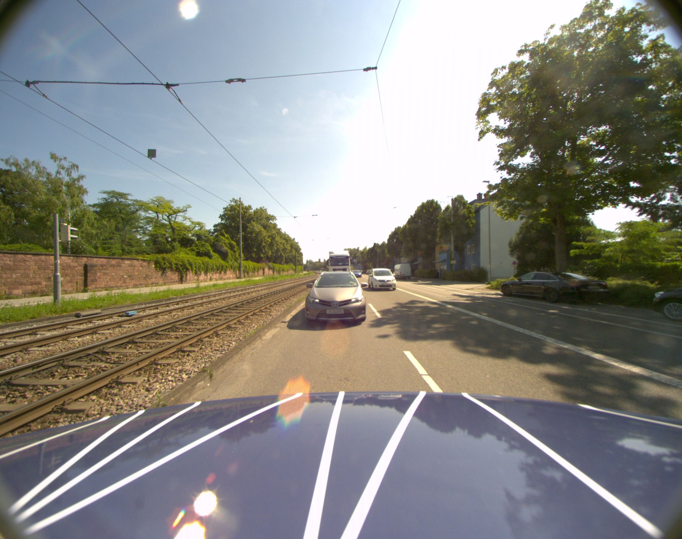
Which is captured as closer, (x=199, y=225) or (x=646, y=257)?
(x=646, y=257)

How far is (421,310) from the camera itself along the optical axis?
9.05 m

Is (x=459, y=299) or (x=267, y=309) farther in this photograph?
(x=459, y=299)

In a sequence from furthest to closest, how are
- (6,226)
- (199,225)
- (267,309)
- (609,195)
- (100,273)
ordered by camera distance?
(199,225) → (6,226) → (100,273) → (609,195) → (267,309)

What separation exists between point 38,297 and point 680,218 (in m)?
42.6

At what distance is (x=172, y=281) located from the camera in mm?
20248

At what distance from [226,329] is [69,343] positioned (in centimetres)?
328

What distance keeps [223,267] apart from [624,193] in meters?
33.9

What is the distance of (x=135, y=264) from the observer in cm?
1676

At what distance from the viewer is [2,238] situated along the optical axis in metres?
25.4

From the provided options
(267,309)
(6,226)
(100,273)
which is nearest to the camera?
(267,309)

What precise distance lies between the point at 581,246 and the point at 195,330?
2305cm

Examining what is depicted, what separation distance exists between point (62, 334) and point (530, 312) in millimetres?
15031

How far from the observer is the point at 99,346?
5417 millimetres

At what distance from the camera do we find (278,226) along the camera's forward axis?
65.5m

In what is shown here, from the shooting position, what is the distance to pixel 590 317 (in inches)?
325

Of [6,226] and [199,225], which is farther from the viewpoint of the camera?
[199,225]

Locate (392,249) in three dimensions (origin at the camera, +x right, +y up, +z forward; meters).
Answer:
(13.22, 5.95, 62.51)

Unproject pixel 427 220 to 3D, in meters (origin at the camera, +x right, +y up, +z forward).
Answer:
(14.02, 8.42, 39.26)

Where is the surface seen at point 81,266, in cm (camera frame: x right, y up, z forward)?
(-1444, 33, 1324)

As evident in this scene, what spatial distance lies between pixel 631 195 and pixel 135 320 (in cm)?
2390

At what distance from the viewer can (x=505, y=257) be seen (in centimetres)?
3093

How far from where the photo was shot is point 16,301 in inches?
415
